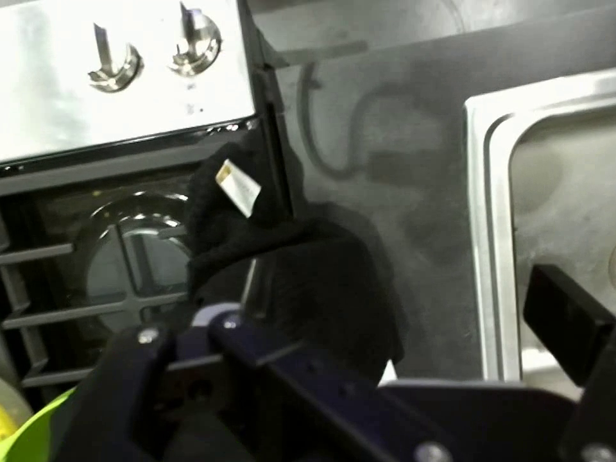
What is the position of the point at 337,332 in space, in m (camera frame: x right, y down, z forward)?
(0.022, 0.075, 0.348)

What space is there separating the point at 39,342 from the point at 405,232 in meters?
0.379

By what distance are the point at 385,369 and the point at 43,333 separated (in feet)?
1.070

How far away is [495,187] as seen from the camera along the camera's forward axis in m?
0.480

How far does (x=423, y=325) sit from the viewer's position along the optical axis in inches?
20.69

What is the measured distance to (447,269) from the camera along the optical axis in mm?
508

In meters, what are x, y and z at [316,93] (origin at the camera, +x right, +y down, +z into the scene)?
(0.008, -0.136, 0.466)

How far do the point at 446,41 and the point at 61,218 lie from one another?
0.410m

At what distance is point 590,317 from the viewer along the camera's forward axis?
0.412 feet

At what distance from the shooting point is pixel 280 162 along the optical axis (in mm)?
471

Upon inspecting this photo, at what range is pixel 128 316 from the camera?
1.452 feet

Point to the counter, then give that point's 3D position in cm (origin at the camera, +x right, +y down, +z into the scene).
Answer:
(433, 256), at (13.6, 2.8, 50.5)

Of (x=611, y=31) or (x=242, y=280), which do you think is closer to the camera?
(x=242, y=280)

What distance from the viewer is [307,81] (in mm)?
463

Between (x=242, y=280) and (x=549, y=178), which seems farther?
(x=549, y=178)

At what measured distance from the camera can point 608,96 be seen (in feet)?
1.479

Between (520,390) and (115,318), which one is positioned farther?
(115,318)

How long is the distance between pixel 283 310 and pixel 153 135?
0.633ft
